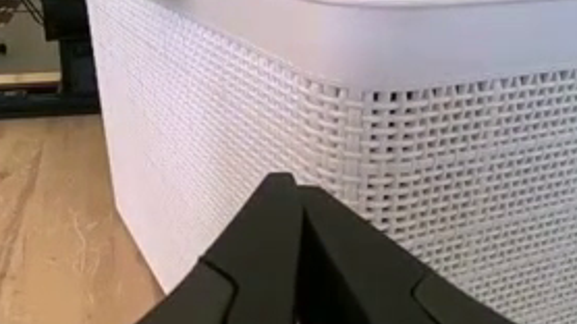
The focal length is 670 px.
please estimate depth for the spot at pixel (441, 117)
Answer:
Roughly 19.4 centimeters
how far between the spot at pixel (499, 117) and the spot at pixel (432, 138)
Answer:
Roughly 2.4 centimeters
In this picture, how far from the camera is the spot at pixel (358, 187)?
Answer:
Roughly 19.5 centimeters
